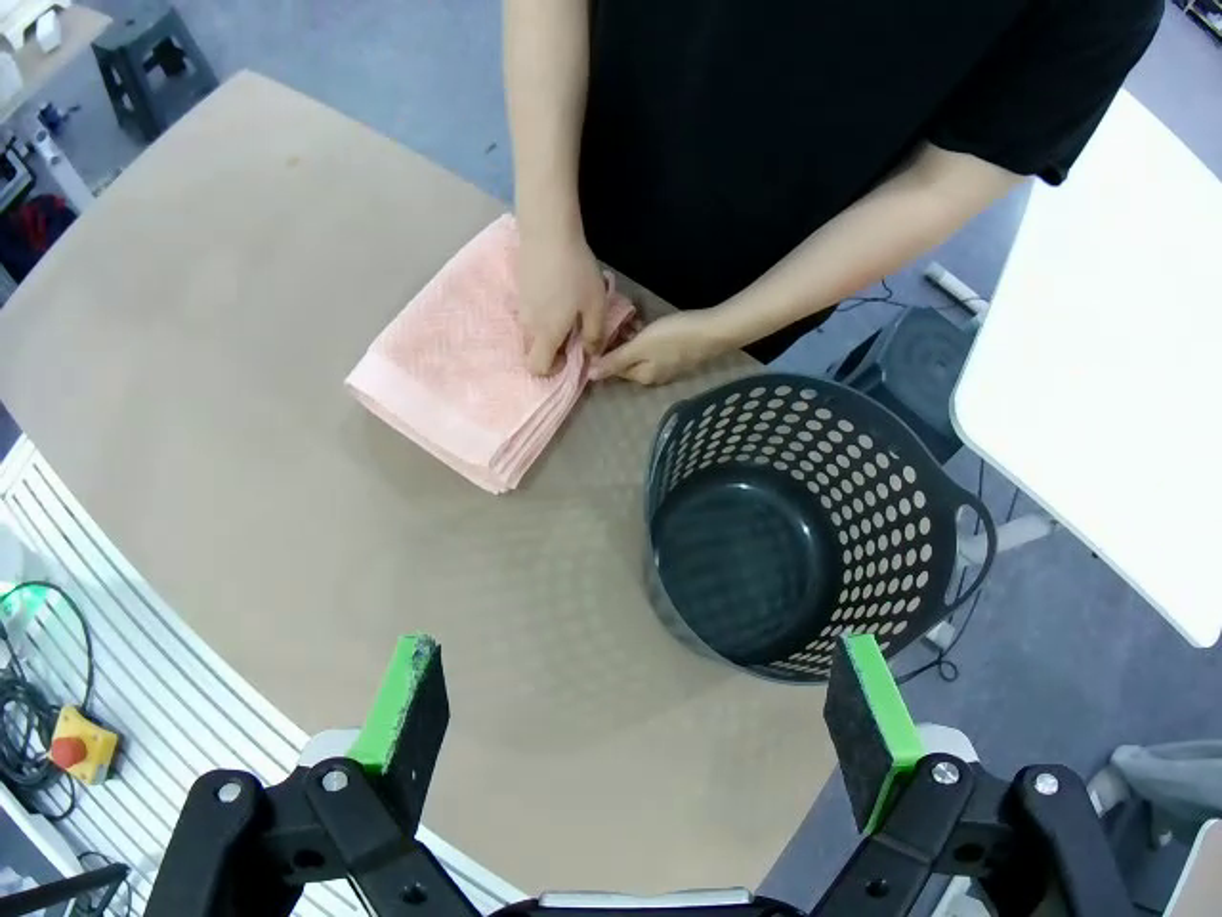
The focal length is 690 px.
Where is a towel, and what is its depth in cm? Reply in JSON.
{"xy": [480, 373], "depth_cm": 65.6}
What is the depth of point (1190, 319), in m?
0.868
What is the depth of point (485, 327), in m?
0.671
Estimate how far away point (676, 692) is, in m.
0.641
